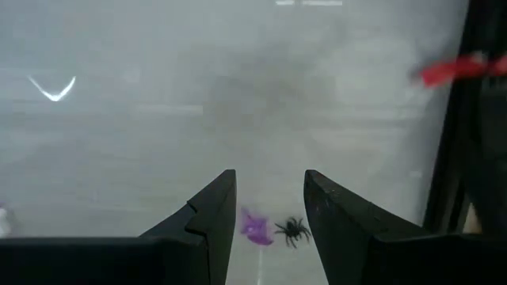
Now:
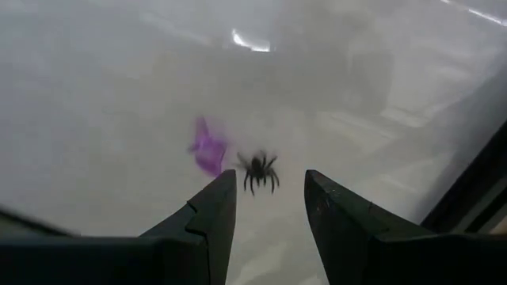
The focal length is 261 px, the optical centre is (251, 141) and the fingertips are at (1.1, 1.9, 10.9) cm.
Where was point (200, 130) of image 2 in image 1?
[245, 216]
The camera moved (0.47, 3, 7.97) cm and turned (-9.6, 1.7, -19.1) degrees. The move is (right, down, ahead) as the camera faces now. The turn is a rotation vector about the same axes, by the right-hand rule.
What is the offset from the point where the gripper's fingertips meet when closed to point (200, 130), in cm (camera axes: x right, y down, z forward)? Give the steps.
In image 1: (245, 216)
Lens distortion: small
Without the rotation = (245, 216) rotated by (9.6, -1.7, 19.1) degrees = (221, 164)
Disparity in y = 164 - 130 = 34 px
Pixels from centre = 164 - 141 = 23 px
Depth = (focal length · move down - pixels from centre · move ahead) / disparity = (261 · 3 - 23 · 7.97) / 34 = (783 - 183.31) / 34 = 599.69 / 34 = 17.6 cm
Right of the camera = (x - centre x) · depth / focal length = (200 - 251) · 17.6 / 261 = -3.4 cm
Down from the camera = (y - centre y) · depth / focal length = (130 - 141) · 17.6 / 261 = -0.7 cm
Offset = (right, down, depth) - fingertips = (-3.4, -0.7, 17.6) - (1.1, 1.9, 10.9) = (-4.5, -2.6, 6.7) cm
Would the fingertips close on that exact spot? no
